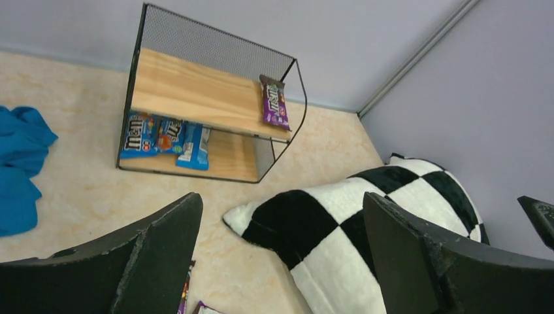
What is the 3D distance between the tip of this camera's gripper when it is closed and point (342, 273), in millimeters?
394

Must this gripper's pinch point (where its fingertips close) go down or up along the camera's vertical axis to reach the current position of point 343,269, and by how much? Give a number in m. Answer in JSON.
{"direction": "down", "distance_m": 0.174}

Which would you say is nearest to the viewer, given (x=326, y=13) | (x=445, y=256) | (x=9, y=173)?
(x=445, y=256)

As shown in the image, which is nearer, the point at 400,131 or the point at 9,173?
the point at 9,173

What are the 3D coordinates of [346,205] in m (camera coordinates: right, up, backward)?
(0.123, -0.092, -0.534)

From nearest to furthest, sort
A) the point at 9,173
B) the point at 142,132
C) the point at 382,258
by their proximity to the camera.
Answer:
the point at 382,258 < the point at 9,173 < the point at 142,132

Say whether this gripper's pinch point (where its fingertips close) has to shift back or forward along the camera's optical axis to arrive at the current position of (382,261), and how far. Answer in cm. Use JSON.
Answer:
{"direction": "back", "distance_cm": 3.3}

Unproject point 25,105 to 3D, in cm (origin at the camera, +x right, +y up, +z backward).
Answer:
(-47.0, 9.4, -51.1)

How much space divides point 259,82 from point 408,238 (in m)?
0.554

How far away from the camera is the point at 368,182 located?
615 mm

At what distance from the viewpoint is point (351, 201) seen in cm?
54.5

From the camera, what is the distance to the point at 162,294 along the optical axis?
0.319 ft

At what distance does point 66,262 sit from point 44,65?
720mm

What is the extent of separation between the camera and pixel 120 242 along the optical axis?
7.8cm

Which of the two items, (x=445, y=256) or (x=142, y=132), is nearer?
(x=445, y=256)

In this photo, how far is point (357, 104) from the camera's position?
1119 mm

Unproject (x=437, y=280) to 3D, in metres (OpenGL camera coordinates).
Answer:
(0.042, -0.034, -0.076)

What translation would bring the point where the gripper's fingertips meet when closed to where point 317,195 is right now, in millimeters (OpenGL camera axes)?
(70, -56, -402)

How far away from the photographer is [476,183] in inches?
32.02

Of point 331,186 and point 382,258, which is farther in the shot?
point 331,186

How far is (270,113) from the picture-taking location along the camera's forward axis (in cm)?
54.4

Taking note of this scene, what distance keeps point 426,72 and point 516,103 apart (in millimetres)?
282

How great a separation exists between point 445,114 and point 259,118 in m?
0.663

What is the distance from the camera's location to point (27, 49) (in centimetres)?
58.7

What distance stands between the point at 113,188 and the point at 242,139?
0.999 feet

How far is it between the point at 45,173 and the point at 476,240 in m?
0.878

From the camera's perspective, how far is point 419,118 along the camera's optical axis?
96.5 cm
